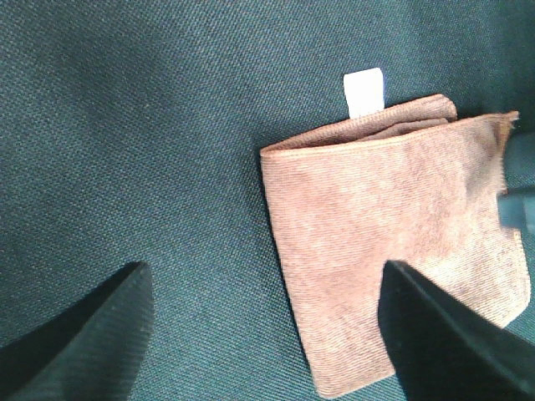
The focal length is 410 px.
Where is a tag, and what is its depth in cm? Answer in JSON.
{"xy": [363, 92], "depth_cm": 26.2}
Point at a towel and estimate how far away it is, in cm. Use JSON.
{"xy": [393, 241], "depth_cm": 25.6}
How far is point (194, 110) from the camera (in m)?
0.221
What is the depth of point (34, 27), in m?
0.191
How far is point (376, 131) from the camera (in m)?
0.266
